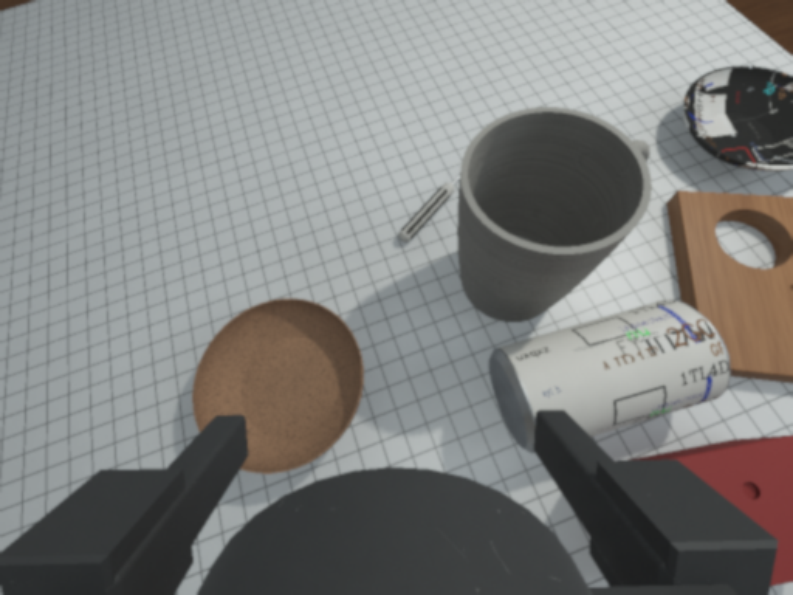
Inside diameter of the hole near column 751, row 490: 0.3 in
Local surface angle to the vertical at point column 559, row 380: 89 degrees
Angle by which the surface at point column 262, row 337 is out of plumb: 57 degrees
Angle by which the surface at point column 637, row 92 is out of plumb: 90 degrees
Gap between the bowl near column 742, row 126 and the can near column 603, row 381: 5.9 in
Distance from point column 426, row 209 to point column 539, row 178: 3.8 in
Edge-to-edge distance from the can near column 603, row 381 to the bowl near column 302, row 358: 3.3 in
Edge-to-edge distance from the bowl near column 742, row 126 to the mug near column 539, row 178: 4.2 in
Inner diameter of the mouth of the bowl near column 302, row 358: 4.6 in
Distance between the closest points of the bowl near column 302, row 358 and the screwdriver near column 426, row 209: 3.5 in
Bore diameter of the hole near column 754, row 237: 2.0 in
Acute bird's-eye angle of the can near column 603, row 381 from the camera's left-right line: 15 degrees
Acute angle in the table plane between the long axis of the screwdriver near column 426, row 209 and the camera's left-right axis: 50 degrees
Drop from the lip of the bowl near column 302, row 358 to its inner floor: 1.0 in
